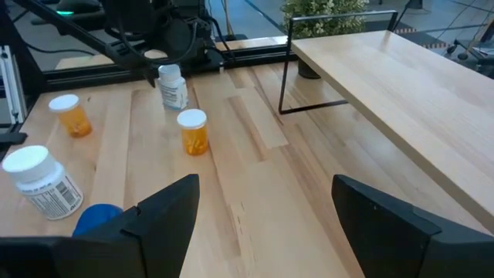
gripper has to go left to reach the orange bottle @ <64, 105>? Yes
Is the white bottle @ <45, 184> right of the gripper or left of it? Left
What up/down adjustment of the end effector, in its own frame, centers it on the white bottle @ <45, 184>? Down 94mm
Along the gripper's pointing direction, would the orange bottle @ <64, 105> lie beyond a 100mm advance? Yes
